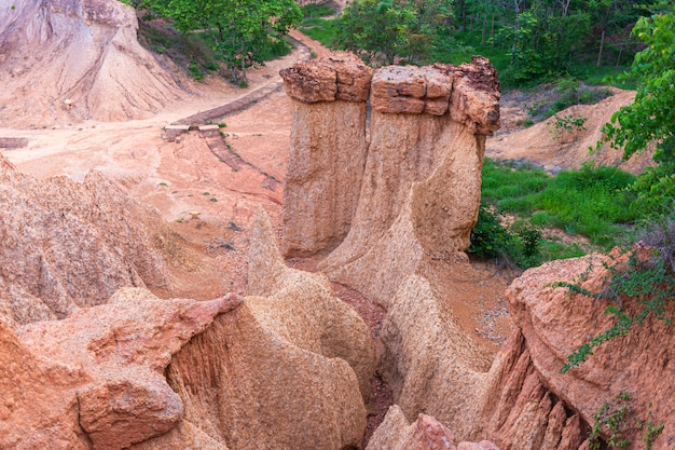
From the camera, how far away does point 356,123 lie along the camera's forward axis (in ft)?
36.0

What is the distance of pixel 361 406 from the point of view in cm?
714

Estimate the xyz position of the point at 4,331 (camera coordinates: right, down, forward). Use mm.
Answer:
(-2142, 687, 4293)

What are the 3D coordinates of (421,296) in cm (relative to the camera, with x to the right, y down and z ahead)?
(99, 85, 794)

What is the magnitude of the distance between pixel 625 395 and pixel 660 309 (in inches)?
26.6

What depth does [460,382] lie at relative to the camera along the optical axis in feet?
22.4

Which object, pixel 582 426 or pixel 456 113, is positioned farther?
pixel 456 113

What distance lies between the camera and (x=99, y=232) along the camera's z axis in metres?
8.67

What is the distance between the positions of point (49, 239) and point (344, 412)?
4056 millimetres

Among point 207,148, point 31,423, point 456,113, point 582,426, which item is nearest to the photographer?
point 31,423

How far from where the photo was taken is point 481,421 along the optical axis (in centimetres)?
616

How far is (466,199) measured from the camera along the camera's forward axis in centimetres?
960

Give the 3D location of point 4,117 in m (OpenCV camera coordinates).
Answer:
(-11.45, -3.71, 22.95)

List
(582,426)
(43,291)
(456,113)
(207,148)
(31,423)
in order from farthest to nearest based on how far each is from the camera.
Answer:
(207,148)
(456,113)
(43,291)
(582,426)
(31,423)

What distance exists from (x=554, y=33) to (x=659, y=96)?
19917 mm

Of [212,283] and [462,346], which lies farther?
[212,283]

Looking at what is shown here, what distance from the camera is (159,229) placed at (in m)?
10.7

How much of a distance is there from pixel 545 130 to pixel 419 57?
4.63 metres

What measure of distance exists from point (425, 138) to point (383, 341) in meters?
3.47

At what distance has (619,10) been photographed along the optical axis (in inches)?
982

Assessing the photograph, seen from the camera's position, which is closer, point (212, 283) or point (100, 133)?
point (212, 283)

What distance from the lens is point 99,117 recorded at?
23.2 m

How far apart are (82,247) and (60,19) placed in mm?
20892
